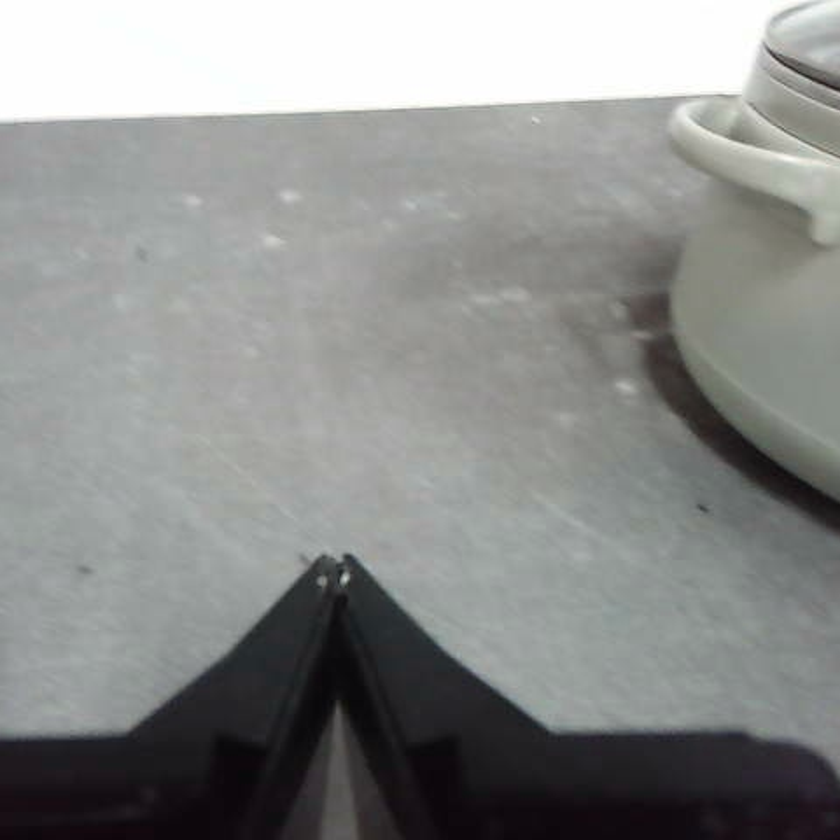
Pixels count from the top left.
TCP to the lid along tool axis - 228 mm
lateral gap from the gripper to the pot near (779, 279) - Right 144 mm
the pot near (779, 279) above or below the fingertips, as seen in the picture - Above
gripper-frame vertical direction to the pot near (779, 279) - Up
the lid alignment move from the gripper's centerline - Right 193 mm, up 103 mm
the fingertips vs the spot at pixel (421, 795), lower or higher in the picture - Higher
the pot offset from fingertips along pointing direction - 144 mm
